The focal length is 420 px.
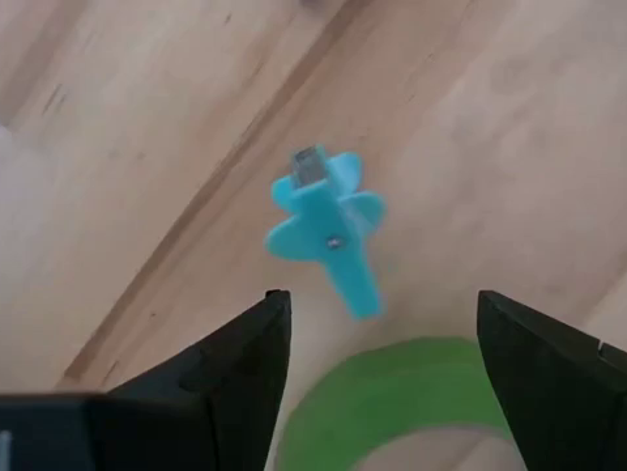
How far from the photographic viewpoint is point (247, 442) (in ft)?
0.246

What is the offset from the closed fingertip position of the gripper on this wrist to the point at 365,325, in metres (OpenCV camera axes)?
(-0.001, 0.012, 0.042)

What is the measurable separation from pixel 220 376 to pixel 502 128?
0.408 feet

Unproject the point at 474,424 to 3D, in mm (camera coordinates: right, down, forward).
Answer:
(51, 60, 129)

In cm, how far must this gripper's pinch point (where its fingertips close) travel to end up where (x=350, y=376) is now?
4.2

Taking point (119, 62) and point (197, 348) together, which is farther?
point (119, 62)

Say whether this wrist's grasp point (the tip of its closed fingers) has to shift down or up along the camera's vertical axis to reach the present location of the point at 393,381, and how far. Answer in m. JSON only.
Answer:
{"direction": "down", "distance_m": 0.025}

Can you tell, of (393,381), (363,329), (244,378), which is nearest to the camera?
(244,378)

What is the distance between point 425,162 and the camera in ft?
0.472

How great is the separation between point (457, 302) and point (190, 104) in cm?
11.5

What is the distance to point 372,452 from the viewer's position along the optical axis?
13.1 cm

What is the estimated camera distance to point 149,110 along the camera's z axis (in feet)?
0.480

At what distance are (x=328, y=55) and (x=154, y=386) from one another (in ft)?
0.384

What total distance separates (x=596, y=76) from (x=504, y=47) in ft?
0.111

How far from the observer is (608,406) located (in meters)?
0.057

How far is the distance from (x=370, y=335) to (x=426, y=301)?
2.4 cm

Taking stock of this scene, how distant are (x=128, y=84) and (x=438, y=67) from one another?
4.08 inches

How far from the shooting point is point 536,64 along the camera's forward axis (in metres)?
0.139

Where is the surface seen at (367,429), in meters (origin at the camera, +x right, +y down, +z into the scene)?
(0.017, 0.061, 0.131)

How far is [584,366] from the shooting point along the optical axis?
0.205ft

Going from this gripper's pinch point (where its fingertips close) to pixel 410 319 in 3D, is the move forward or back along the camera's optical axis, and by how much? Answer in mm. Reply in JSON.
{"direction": "forward", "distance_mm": 42}

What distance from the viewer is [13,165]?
0.493 feet

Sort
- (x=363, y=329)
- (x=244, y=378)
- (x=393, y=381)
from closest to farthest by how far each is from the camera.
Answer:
1. (x=244, y=378)
2. (x=393, y=381)
3. (x=363, y=329)

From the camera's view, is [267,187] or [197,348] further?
[267,187]

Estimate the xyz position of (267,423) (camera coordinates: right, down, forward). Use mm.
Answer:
(-9, 38, 86)

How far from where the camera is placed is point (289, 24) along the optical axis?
14.1cm

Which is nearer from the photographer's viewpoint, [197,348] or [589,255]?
[197,348]
